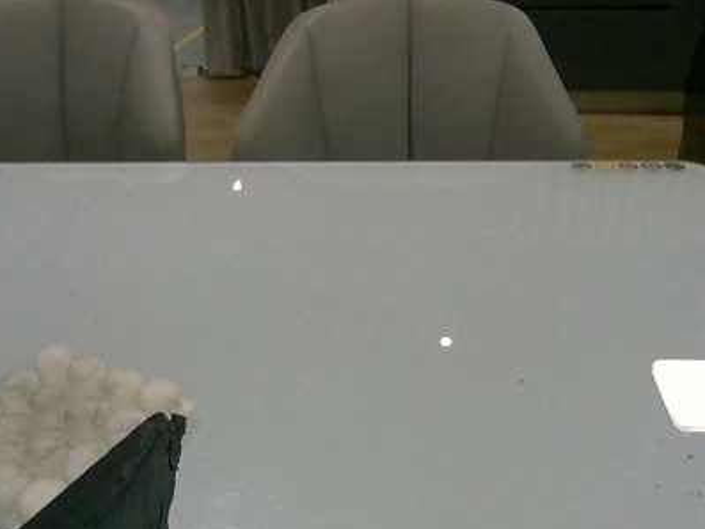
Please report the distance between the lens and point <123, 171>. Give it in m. About 0.900 m.
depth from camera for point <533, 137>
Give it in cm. The camera is 95.7 cm from point <533, 137>.
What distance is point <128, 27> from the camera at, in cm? The depth is 102.1 cm.
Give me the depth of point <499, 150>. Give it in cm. It's 99.2 cm away.
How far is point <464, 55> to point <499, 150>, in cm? Somewhere around 14.1 cm.
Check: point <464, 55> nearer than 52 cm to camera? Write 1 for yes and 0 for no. 0
